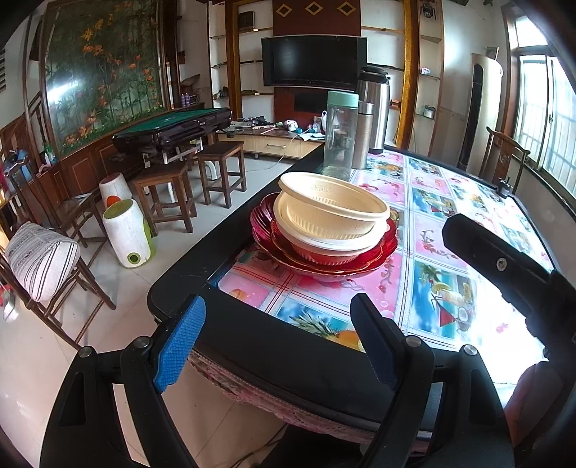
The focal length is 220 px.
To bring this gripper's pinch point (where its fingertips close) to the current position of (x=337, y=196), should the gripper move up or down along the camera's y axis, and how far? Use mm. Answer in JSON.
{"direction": "up", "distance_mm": 93}

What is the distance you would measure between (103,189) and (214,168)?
1150mm

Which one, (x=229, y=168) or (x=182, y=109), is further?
(x=182, y=109)

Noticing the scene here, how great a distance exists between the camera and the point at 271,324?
8.53 inches

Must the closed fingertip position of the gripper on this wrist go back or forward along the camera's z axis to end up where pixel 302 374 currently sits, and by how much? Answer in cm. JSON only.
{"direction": "forward", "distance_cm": 4.5}

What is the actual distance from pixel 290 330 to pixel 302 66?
2.682 metres

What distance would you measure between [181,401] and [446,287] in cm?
97.2

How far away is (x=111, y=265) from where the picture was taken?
4.141 ft

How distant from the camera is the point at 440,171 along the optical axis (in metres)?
0.600

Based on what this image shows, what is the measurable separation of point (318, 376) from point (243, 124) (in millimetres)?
3008

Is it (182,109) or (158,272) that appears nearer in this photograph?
(158,272)

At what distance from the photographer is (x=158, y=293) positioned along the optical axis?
24.6 centimetres

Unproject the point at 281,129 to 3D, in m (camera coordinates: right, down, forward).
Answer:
(0.064, -1.301, 2.508)

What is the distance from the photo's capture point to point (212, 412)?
64.6 centimetres

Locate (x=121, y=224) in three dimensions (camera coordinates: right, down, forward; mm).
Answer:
(-929, -67, 1100)

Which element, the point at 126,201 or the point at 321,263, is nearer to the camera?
the point at 321,263

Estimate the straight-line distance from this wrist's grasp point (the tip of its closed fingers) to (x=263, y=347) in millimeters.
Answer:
101

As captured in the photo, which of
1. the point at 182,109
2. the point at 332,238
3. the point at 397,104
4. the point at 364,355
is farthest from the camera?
the point at 182,109

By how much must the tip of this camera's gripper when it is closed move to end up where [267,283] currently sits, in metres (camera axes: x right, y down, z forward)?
(-0.011, 0.023, 0.134)

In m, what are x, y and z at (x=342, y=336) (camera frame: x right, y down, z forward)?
(0.069, 0.105, 0.208)

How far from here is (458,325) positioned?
0.195 m

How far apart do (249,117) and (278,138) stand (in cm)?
79.1

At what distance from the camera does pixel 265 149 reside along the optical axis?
253.2 centimetres

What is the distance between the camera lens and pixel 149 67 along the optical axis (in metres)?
2.006

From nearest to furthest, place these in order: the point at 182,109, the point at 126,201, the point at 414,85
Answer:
the point at 126,201 < the point at 414,85 < the point at 182,109

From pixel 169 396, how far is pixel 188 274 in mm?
814

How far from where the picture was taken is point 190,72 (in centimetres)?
259.8
